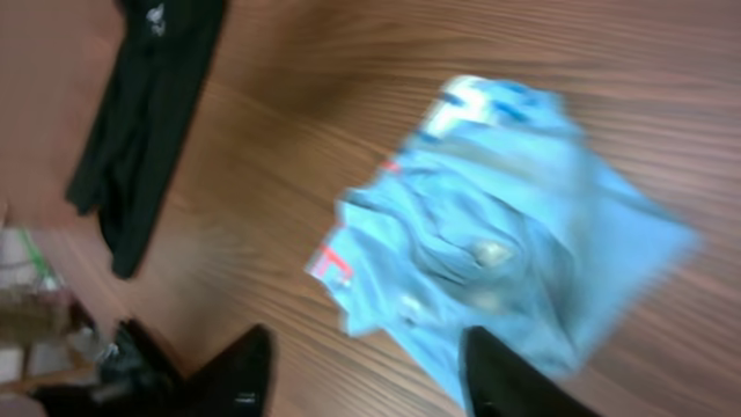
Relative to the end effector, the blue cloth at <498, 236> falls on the right.
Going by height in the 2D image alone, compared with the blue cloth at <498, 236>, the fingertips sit lower.
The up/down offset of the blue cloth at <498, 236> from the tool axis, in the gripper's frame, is 5.3 centimetres down.
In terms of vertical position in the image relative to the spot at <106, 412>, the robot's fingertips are further up.
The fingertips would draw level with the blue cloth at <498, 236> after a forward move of 15.3 centimetres.
